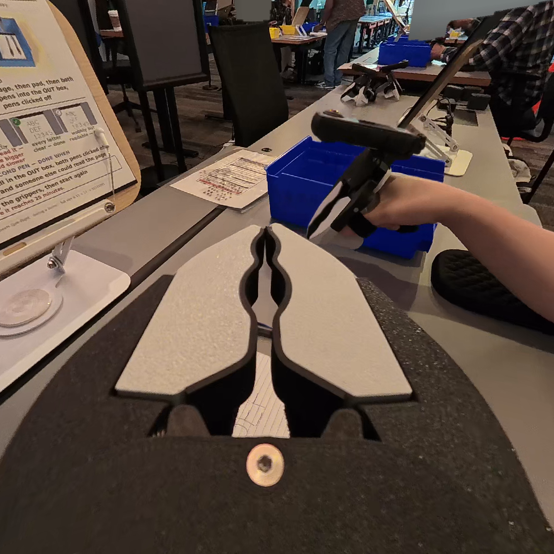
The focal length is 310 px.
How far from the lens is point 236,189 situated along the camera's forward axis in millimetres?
676

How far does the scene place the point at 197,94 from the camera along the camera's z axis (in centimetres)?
413.1

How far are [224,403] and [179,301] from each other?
1.15 inches

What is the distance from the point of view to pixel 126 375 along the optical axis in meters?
0.068

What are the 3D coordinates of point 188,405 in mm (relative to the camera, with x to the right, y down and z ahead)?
(-18, 25, 64)

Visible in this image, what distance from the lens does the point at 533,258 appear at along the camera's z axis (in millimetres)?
364

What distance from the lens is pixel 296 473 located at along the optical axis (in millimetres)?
52

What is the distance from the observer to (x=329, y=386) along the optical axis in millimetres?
68

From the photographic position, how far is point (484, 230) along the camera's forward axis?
0.367 metres

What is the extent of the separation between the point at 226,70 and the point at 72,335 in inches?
43.30

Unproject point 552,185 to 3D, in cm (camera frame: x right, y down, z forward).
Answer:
(205.4, -70.4, 233.4)

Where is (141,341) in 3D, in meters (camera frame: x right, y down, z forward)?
(-0.033, 0.015, 0.075)

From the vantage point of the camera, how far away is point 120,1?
647 millimetres

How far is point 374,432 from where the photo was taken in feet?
0.204

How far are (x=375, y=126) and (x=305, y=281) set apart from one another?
1.008ft

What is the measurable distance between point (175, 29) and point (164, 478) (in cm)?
103.0

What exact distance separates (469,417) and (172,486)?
5.5cm
